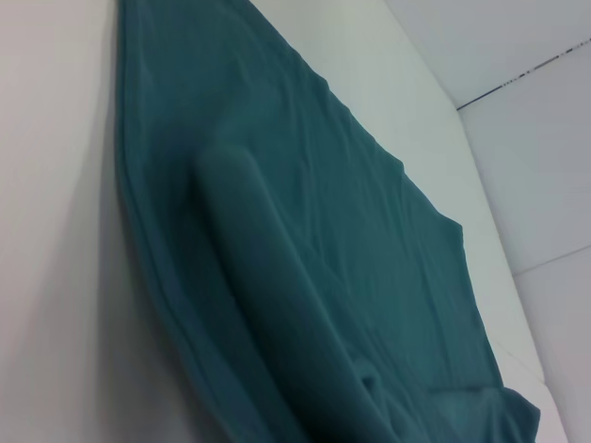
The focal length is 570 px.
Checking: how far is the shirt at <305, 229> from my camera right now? 0.375 m
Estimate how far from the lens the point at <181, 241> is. 0.259 m
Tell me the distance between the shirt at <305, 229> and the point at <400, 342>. 0.127 m
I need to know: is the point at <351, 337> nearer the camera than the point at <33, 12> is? nope
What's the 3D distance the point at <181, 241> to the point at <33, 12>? 0.117 m
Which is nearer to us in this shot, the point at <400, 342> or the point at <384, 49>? the point at <400, 342>
